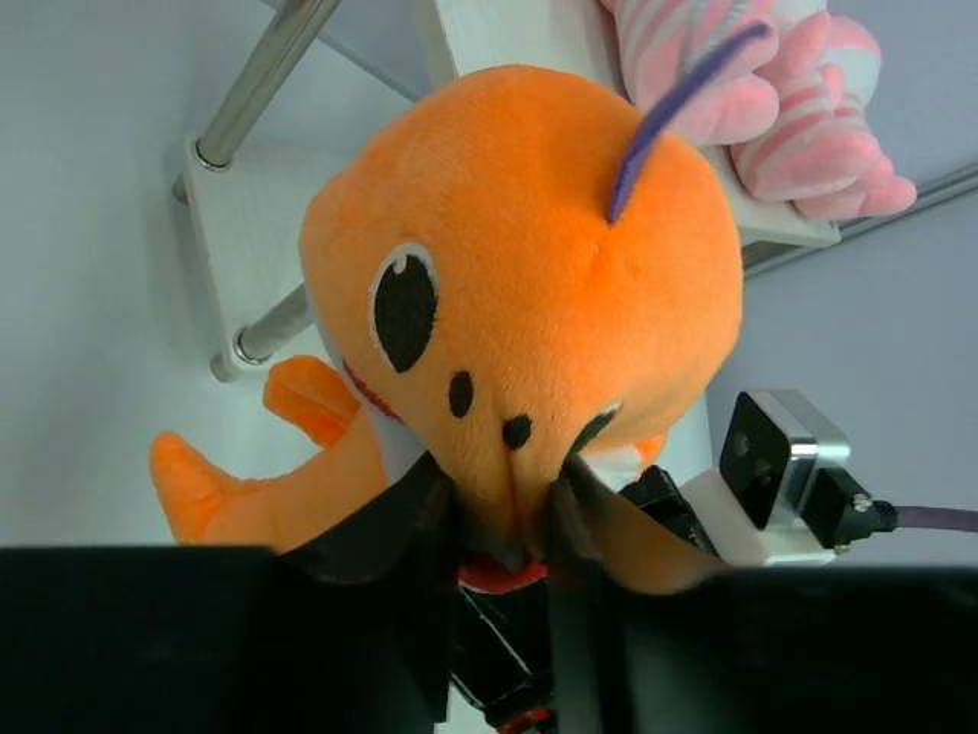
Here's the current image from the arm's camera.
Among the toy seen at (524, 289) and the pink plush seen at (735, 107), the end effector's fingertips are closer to the toy.
